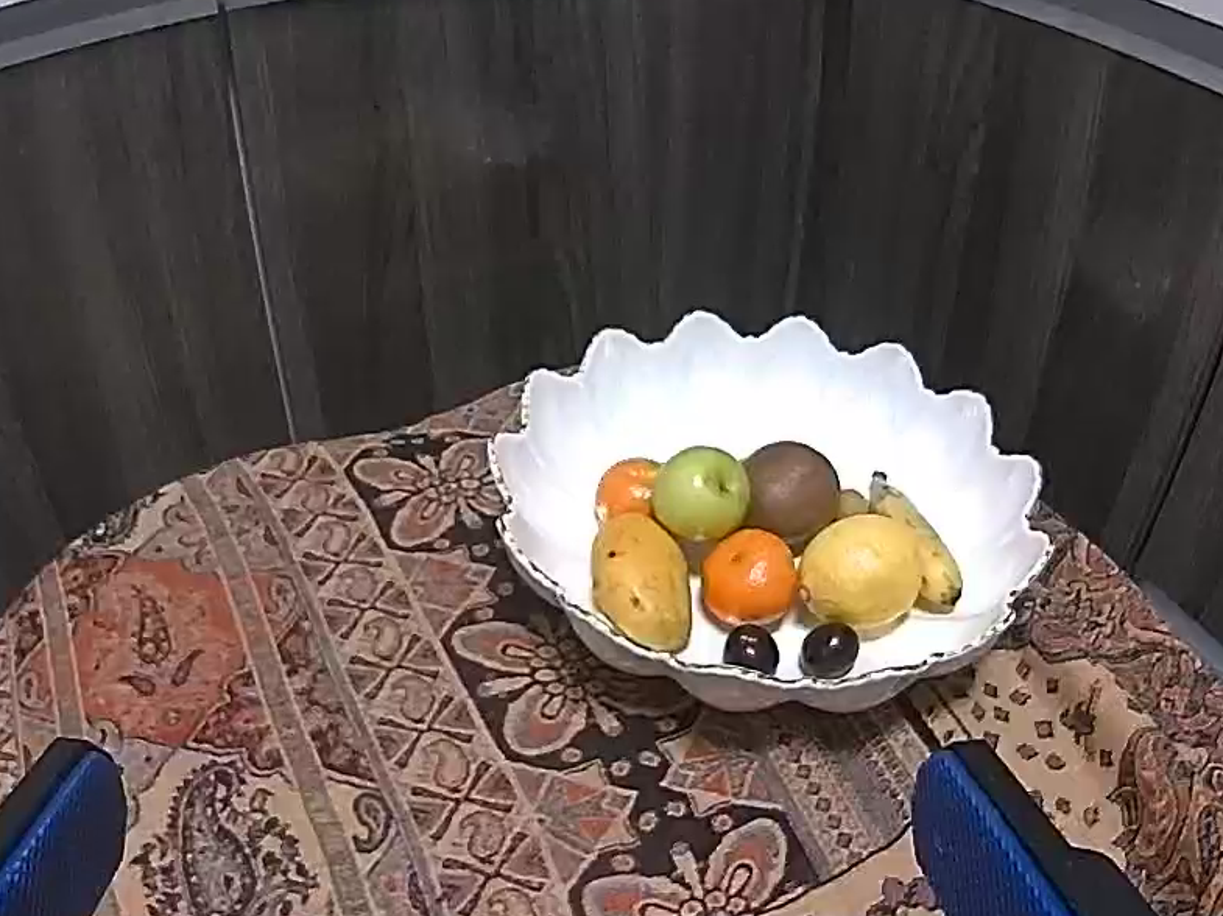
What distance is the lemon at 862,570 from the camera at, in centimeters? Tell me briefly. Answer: The z-distance from the camera to the lemon at 862,570 is 42.5 cm.
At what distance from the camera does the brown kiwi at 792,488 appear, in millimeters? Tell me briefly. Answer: In camera coordinates, the brown kiwi at 792,488 has a depth of 472 mm.
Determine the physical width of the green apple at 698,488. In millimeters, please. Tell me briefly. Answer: A grasp on the green apple at 698,488 requires a jaw opening of about 49 mm.
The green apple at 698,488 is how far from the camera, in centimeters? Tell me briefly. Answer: From the lens, the green apple at 698,488 is about 45.3 cm away.
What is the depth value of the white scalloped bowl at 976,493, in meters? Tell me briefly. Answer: The depth of the white scalloped bowl at 976,493 is 0.476 m.
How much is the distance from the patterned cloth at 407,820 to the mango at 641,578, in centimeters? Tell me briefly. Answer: distance from the patterned cloth at 407,820 to the mango at 641,578 is roughly 15.2 cm
